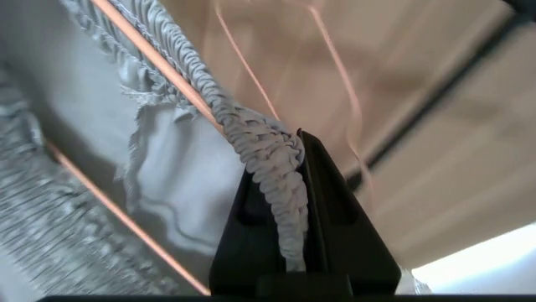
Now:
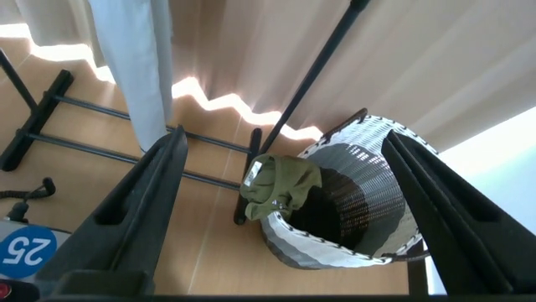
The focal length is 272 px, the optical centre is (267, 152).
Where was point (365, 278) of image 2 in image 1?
out of view
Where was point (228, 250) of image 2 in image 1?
out of view
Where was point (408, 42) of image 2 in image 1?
[382, 186]
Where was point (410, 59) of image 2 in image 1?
[386, 196]
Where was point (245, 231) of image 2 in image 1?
out of view
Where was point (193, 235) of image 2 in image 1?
out of view
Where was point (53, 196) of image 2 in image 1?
out of view
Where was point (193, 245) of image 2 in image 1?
out of view
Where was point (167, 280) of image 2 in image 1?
out of view
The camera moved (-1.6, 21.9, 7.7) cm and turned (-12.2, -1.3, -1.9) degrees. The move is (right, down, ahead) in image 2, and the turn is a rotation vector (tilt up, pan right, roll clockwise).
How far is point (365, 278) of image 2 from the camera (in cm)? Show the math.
Match in image 1: out of view, so can't triangulate
Depth by eye ≈ 93.7 cm
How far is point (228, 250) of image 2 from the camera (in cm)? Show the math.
Match in image 1: out of view, so can't triangulate
Depth by eye ≈ 82.6 cm
